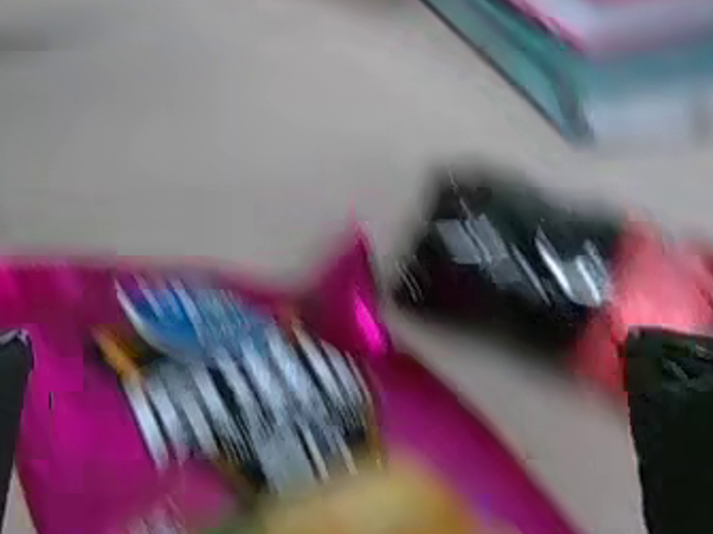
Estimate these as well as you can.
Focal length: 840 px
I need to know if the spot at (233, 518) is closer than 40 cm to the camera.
yes
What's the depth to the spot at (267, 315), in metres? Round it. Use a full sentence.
Relative to the camera, the spot at (267, 315) sits at a depth of 0.23 m.
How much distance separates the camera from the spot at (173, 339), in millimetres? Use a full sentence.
The depth of the spot at (173, 339) is 205 mm.
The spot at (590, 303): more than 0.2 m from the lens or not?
yes
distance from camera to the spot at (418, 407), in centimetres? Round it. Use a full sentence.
In camera coordinates, the spot at (418, 407) has a depth of 22 cm.
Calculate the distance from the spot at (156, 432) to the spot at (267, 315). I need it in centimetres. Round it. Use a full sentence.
The 3D distance between the spot at (156, 432) and the spot at (267, 315) comes to 5 cm.
